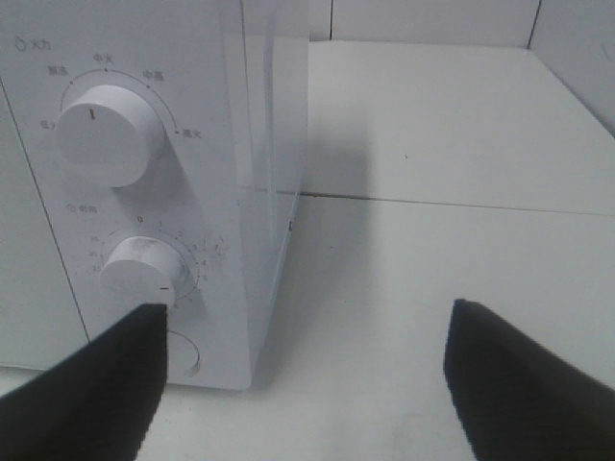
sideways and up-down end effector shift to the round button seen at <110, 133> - 74 mm left / 34 mm up
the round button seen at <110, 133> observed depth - 185 mm
